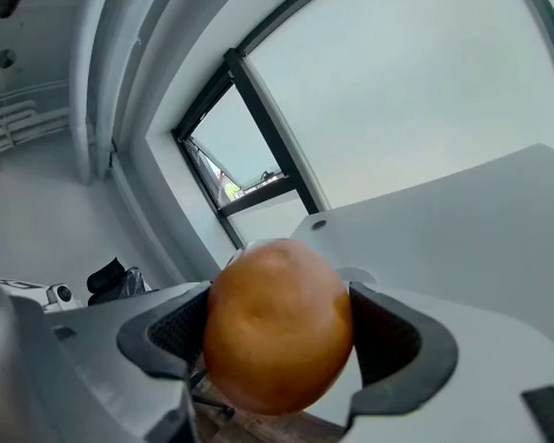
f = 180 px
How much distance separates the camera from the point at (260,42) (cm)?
around 69.7cm
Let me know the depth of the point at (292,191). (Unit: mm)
around 1099mm
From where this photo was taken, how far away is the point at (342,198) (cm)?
around 102.0cm
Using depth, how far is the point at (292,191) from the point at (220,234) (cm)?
around 82.3cm
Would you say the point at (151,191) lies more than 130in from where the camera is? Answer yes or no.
no
